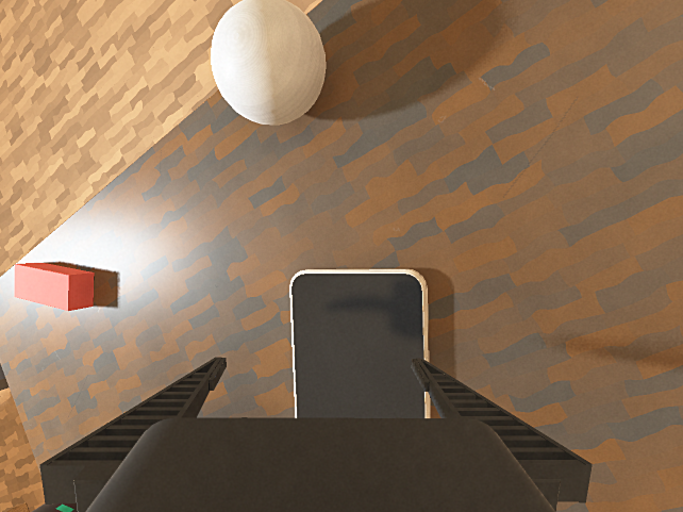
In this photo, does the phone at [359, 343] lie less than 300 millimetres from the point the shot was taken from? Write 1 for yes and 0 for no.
1

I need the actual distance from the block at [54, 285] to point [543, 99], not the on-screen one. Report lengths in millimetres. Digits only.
332

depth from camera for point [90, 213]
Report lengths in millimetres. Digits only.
269

